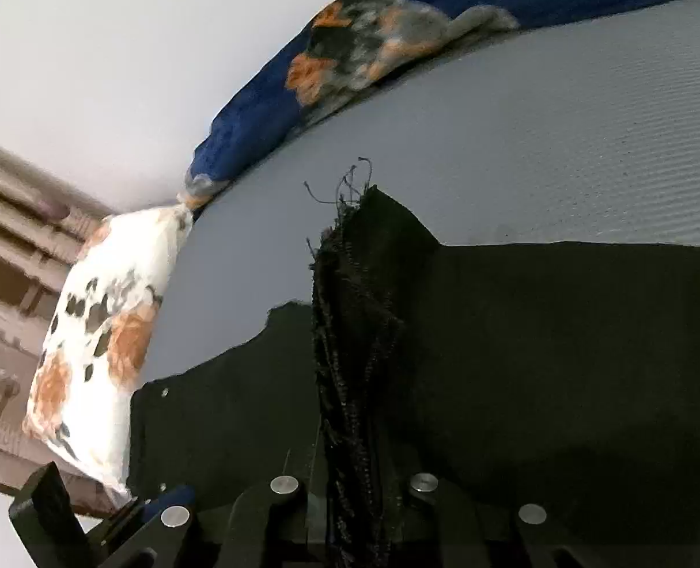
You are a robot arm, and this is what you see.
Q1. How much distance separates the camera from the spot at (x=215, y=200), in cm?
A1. 62.2 cm.

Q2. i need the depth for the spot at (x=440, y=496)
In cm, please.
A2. 7.4 cm.

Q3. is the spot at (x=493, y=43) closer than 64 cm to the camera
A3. Yes.

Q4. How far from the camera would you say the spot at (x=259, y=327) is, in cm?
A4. 33.5 cm.

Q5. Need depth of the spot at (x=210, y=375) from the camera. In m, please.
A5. 0.326 m.

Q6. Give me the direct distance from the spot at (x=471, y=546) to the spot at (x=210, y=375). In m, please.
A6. 0.319 m.

